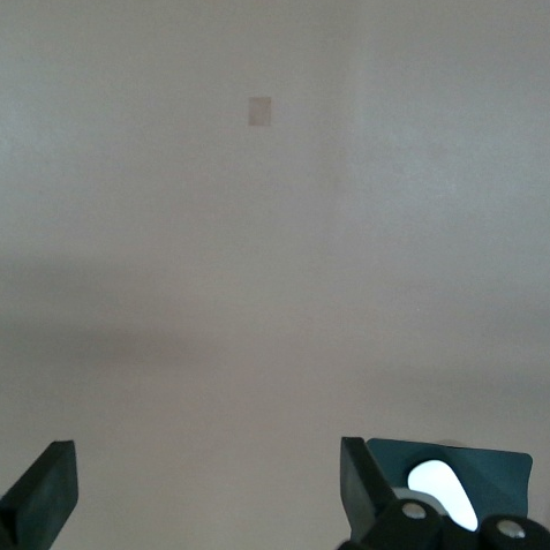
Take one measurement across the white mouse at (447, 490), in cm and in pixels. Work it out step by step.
True size ≈ 8.2 cm
Edges: (415, 467), (473, 508)
Apparent size = sqrt((473 - 415)^2 + (508 - 467)^2) = 71 px
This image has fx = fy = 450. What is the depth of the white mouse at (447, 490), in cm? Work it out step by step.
Distance from the camera = focal length * true size / apparent size = 450 * 8.2 / 71 = 52.0 cm
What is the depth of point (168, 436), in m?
0.53
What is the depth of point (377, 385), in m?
0.52
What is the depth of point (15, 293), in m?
0.50
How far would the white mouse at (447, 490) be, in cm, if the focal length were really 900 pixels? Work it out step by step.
Distance from the camera = focal length * true size / apparent size = 900 * 8.2 / 71 = 103.9 cm
